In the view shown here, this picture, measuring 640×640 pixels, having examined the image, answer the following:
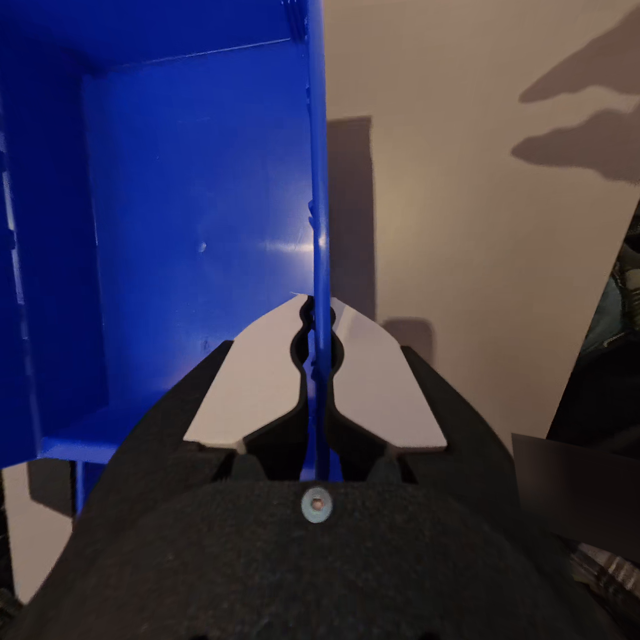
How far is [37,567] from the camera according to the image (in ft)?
1.640

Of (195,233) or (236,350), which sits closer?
(236,350)

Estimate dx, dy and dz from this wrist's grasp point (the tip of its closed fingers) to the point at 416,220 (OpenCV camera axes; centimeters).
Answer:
(9.1, -8.3, 10.7)

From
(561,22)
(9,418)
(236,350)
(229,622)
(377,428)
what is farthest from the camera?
(561,22)

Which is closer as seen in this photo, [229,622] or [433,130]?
[229,622]

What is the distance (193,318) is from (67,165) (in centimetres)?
14.0

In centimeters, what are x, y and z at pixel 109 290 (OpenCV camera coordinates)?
(-16.9, -2.3, 21.5)

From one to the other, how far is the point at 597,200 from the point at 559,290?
74mm

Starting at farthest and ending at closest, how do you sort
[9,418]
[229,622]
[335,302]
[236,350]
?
[9,418], [335,302], [236,350], [229,622]

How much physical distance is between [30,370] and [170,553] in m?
0.209

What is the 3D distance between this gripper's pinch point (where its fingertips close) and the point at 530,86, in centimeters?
25.5

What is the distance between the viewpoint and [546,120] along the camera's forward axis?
0.216m

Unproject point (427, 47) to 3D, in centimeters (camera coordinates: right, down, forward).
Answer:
(9.1, -23.0, 22.7)

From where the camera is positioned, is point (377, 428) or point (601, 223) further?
point (601, 223)

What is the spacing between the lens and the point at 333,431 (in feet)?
0.241

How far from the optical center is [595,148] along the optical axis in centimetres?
21.1

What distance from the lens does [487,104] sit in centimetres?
22.3

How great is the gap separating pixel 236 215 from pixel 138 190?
82 millimetres

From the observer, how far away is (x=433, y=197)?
24.4cm

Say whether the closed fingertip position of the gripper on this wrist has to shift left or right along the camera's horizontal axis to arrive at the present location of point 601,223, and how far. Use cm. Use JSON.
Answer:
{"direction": "right", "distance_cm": 22.9}

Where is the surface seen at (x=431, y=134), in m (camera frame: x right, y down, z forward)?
(0.098, -0.164, 0.237)

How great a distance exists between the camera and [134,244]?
208mm

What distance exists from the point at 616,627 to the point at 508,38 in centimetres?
51.8

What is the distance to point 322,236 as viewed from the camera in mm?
100

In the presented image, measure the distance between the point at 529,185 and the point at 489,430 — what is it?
0.821 feet

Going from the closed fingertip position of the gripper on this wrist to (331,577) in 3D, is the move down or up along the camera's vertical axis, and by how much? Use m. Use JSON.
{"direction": "down", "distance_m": 0.049}

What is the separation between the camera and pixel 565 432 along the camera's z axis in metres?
0.308
